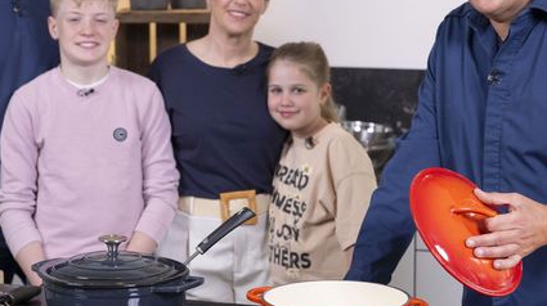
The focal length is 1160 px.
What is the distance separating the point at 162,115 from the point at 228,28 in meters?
0.26

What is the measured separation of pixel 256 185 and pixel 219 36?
374 millimetres

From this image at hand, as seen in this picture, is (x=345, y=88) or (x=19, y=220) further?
(x=345, y=88)

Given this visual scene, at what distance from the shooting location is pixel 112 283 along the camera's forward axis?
169 centimetres

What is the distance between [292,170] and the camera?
9.13 feet

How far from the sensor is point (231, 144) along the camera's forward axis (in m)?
2.79

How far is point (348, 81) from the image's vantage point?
3.88 metres

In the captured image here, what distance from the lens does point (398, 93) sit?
12.6 feet

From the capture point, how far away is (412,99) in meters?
3.82

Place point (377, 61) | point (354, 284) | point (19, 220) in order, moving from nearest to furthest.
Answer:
point (354, 284) < point (19, 220) < point (377, 61)

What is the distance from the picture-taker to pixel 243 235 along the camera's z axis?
285cm

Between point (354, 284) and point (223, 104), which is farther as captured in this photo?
point (223, 104)

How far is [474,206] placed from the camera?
172cm

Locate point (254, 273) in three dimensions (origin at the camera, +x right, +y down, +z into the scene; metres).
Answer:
(-0.05, 0.29, 2.86)

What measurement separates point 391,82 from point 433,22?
241mm

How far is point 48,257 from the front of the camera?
8.60 ft

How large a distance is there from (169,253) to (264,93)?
0.46 meters

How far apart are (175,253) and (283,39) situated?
4.11 feet

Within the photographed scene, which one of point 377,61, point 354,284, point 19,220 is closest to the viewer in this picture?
point 354,284

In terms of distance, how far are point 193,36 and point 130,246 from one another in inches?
53.4

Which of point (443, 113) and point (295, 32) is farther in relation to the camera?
point (295, 32)

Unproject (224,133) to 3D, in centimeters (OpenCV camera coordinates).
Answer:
(-12, -5, 279)

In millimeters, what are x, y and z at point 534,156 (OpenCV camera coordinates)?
(437, 6, 1934)
